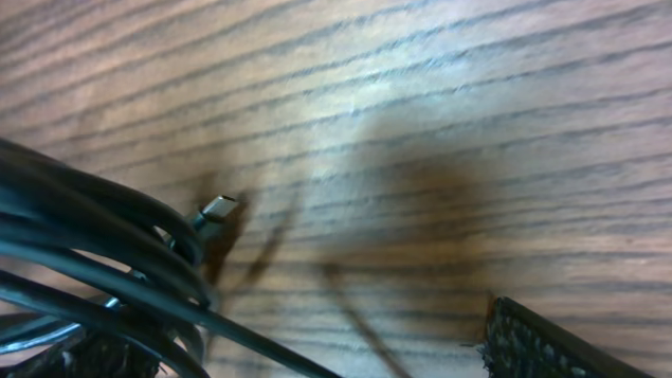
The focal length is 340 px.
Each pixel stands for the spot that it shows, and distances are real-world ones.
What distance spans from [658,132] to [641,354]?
0.191 feet

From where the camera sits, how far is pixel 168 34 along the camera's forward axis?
11.2 centimetres

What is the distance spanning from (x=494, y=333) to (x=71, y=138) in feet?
0.505

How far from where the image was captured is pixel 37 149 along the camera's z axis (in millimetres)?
127

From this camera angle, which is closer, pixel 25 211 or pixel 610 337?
pixel 25 211

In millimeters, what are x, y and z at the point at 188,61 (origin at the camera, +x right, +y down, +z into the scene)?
(-48, -42, 112)

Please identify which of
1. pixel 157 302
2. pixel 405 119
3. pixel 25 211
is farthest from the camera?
pixel 405 119

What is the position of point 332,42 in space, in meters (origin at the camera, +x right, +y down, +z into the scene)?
(-0.001, -0.043, 0.102)

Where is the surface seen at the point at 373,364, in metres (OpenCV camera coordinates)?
(0.012, 0.055, 0.107)

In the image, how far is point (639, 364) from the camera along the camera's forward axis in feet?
0.301

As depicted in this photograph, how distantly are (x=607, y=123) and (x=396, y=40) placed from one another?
60 millimetres

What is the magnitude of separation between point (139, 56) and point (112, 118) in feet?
0.077

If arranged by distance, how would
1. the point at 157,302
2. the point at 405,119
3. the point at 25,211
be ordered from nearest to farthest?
the point at 25,211 → the point at 157,302 → the point at 405,119

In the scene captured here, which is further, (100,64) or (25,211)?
(100,64)

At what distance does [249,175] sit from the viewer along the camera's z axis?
0.111 meters

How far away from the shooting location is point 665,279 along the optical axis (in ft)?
0.292

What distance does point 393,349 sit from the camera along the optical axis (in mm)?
105

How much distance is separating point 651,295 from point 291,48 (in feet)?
0.395

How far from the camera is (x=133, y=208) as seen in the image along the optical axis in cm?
7.7

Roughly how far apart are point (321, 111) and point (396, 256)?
0.049 meters

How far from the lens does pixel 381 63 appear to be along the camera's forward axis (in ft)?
0.326

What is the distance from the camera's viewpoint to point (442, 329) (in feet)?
0.334

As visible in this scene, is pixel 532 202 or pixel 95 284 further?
pixel 532 202
